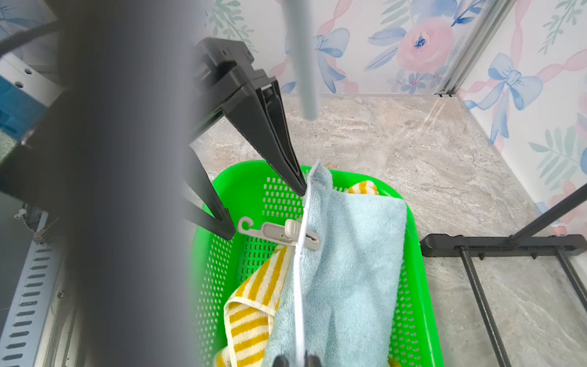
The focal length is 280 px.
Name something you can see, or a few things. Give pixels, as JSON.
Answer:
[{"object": "grey clothespin", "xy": [290, 233]}]

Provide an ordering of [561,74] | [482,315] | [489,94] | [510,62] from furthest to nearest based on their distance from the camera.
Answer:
1. [489,94]
2. [510,62]
3. [561,74]
4. [482,315]

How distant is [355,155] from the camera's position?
557 millimetres

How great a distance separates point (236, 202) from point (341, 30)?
0.451 meters

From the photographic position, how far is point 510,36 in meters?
0.625

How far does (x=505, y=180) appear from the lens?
57.2 cm

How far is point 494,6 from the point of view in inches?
24.90

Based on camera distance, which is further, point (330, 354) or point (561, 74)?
point (561, 74)

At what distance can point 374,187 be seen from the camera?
36.8 cm

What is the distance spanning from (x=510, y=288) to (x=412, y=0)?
0.550 meters

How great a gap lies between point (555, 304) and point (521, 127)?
349 mm

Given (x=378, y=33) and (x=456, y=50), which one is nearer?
(x=378, y=33)

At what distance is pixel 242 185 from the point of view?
1.251ft

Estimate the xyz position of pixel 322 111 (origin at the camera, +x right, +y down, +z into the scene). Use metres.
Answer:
(0.063, -0.142, 0.623)

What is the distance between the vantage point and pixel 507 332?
1.264 feet

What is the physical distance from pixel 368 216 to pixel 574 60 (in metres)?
0.525

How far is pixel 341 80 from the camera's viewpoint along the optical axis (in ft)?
2.375

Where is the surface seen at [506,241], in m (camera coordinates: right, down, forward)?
(0.356, 0.091, 0.453)
